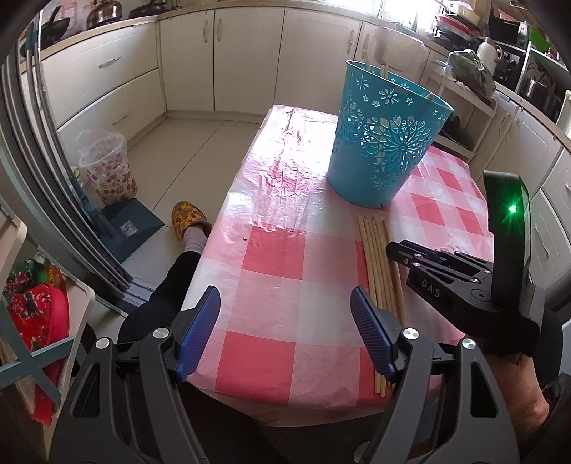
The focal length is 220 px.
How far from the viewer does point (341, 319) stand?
6.87 inches

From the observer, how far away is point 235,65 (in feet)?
3.012

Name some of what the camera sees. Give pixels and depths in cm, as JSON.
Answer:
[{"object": "teal cut-out plastic bucket", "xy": [385, 136], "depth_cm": 18.1}, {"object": "patterned bin", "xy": [107, 167], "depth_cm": 58.4}, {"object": "pink checked tablecloth", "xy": [278, 257], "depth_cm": 20.5}]

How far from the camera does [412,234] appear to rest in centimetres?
25.1

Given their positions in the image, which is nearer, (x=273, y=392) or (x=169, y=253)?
(x=273, y=392)

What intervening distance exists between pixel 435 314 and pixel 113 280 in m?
0.740

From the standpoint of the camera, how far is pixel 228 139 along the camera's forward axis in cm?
110.3

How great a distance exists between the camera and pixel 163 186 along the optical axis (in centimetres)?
85.1

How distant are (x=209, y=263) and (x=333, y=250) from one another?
0.122 m

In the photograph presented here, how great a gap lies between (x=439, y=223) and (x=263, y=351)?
0.296 m

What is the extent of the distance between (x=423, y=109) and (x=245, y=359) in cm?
25.3

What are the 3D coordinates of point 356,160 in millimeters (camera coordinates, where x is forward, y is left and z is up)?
(223, -80, 79)

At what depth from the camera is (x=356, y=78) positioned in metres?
0.164

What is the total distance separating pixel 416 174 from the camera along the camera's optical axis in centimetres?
34.0

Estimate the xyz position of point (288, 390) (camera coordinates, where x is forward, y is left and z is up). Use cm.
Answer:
(13.2, -0.4, -11.8)

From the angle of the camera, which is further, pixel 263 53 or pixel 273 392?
pixel 263 53

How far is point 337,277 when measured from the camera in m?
0.201
